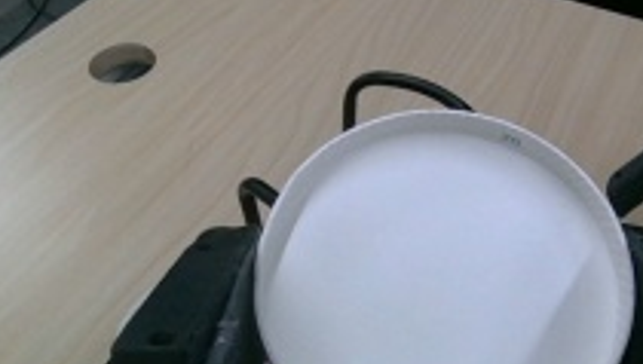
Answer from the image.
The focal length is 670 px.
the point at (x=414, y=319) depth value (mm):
86
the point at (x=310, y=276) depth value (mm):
90
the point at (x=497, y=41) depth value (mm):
523
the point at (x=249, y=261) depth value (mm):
93
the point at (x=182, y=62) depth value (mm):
517
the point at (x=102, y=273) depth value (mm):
384
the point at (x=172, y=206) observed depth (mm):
417
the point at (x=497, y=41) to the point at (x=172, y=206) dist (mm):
282
